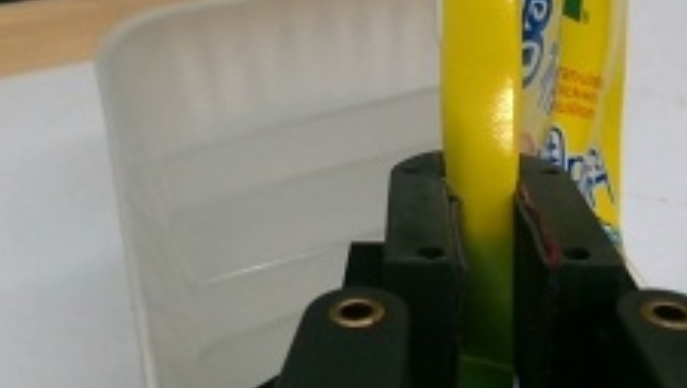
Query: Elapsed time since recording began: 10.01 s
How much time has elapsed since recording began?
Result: 10.01 seconds have elapsed since recording began.
Query: Seen from the camera, which is farther off, point (90, 13) or point (279, 264)?
Result: point (90, 13)
Query: If I'm looking through this camera, how far away is the tray at pixel (248, 157) (millimetres)?
Result: 234 mm
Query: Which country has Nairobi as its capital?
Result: Kenya
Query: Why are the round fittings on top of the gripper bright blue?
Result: They aren't blue; the round fittings are brass-coloured with dark holes in the middle.
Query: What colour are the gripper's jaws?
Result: The gripper's jaws are black.
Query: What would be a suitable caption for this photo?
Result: A robotic gripper lines up with a bright packaged item beside a plastic container.
